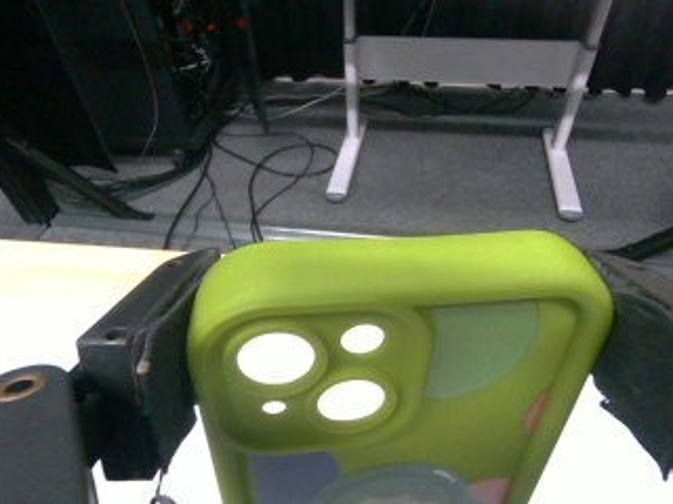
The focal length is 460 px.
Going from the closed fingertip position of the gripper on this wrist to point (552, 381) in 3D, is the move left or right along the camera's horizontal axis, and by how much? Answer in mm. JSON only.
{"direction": "right", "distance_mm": 28}

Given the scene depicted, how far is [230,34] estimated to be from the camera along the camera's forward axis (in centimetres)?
182.9

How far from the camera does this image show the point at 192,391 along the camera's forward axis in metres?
0.08

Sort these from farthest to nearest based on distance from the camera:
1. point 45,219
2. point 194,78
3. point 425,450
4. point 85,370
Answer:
point 194,78 > point 45,219 > point 425,450 > point 85,370

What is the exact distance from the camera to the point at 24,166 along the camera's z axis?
1.40 meters

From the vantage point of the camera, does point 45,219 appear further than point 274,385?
Yes

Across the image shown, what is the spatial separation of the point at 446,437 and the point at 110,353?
0.208 feet

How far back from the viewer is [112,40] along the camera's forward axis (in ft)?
4.46

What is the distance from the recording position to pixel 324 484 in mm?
93

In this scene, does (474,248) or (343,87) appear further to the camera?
(343,87)

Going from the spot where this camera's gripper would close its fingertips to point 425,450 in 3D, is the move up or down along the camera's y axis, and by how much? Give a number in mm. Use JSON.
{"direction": "down", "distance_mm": 34}

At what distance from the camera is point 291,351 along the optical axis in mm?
75

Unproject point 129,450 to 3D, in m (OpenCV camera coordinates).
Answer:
(-0.031, 0.030, 0.070)

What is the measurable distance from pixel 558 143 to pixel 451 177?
40.4 cm

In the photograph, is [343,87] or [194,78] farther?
[343,87]

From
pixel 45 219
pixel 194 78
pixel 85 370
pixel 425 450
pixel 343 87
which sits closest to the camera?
pixel 85 370

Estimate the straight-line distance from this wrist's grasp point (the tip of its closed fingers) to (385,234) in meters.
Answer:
1.33

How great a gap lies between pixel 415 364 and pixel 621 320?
0.119 feet

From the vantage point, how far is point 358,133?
176.3 cm

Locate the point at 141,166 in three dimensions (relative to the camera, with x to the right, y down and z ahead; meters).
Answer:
(-0.711, -0.313, 1.691)

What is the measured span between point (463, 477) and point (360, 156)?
1.67 meters

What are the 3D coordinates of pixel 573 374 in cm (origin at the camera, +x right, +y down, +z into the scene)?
(4.3, 2.2, 8.2)

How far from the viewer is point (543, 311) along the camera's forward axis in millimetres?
76

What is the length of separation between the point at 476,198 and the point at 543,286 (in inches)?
60.01

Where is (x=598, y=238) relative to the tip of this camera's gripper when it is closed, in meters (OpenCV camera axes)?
(0.787, -0.048, 1.251)

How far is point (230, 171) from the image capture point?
5.547 feet

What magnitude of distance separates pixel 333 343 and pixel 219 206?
154.2 cm
